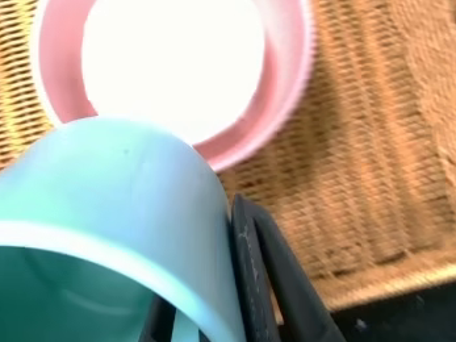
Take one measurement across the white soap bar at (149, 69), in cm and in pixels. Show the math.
Actual size ≈ 10.5 cm
Edge pixels: (82, 69), (262, 69)
Size in the image = 262 - 82 = 180 px
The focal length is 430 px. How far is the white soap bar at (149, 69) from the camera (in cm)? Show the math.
Distance from the camera = focal length * actual size / size in the image = 430 * 10.5 / 180 = 25.1 cm
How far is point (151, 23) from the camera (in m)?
0.25
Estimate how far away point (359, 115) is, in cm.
28.7
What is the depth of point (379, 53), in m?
0.29
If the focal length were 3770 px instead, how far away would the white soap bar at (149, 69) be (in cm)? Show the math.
Distance from the camera = focal length * actual size / size in the image = 3770 * 10.5 / 180 = 219.9 cm
